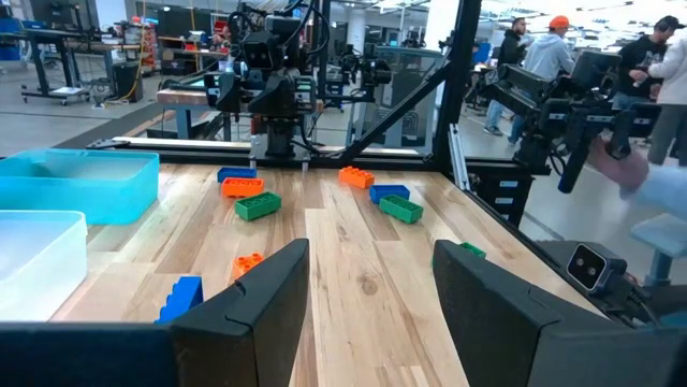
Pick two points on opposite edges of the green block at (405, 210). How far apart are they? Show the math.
Real size ≈ 6.8 cm
Endpoints: (381, 199), (419, 217)
Size in the image = sqrt((419 - 381)^2 + (217 - 199)^2) = 42 px
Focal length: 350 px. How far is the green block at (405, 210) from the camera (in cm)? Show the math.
Depth = focal length * real size / size in the image = 350 * 6.8 / 42 = 56.7 cm
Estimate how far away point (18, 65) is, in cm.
419.5
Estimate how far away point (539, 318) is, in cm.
6.2
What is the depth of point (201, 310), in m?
0.063
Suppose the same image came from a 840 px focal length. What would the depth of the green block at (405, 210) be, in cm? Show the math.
Depth = focal length * real size / size in the image = 840 * 6.8 / 42 = 136.0 cm
